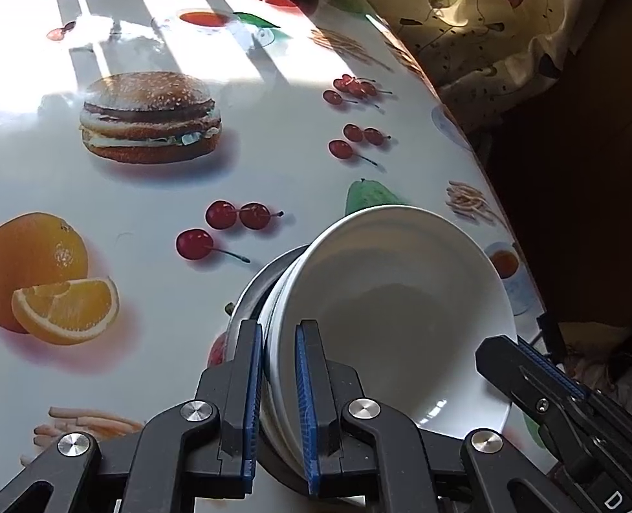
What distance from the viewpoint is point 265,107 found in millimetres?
274

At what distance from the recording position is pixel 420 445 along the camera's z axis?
70 mm

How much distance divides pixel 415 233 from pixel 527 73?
22.26 inches

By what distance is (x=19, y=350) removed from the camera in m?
0.14

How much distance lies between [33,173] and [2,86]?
0.265 feet

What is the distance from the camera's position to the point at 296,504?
175 mm

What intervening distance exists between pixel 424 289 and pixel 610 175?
35.62 inches

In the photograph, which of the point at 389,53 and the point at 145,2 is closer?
the point at 145,2

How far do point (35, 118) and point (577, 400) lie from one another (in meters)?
0.31

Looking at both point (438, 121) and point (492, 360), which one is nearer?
point (492, 360)

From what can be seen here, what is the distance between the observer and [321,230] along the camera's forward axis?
25.0 centimetres

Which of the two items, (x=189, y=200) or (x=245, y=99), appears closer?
(x=189, y=200)

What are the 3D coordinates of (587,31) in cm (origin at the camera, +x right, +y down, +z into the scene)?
(67.6, -51.8, 67.7)

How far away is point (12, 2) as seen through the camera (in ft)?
0.68

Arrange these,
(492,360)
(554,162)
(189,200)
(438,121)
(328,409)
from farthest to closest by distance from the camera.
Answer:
(554,162) > (438,121) > (189,200) > (492,360) > (328,409)

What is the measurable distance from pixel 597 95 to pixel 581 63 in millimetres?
86

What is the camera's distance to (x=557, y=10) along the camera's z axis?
17.45 inches

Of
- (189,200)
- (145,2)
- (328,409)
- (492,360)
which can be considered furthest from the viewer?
(145,2)

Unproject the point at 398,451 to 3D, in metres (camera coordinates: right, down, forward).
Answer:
(0.016, 0.037, 0.068)

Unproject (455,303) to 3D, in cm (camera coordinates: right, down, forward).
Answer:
(6.1, 2.1, 16.6)

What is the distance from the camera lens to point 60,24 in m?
0.22

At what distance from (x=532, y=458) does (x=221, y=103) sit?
36.5 centimetres

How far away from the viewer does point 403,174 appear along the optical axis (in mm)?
310
